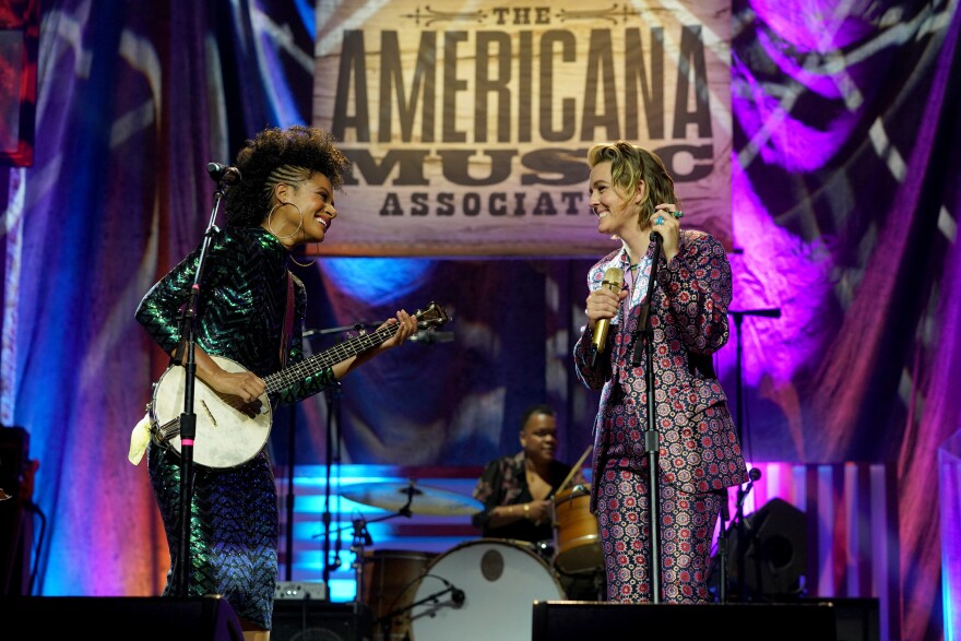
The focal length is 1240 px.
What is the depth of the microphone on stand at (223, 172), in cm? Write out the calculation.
Edge pixels: (206, 168), (239, 177)
Actual size ≈ 12.3 cm
Apparent size = √((239 − 206)² + (177 − 168)²) = 34 px
Depth = focal length × actual size / apparent size = 1240 × 12.3 / 34 = 448.6 cm
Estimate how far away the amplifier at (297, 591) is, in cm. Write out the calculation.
Edge pixels: (274, 590), (326, 590)
Actual size ≈ 29.3 cm
Apparent size = 326 − 274 = 52 px
Depth = focal length × actual size / apparent size = 1240 × 29.3 / 52 = 698.7 cm
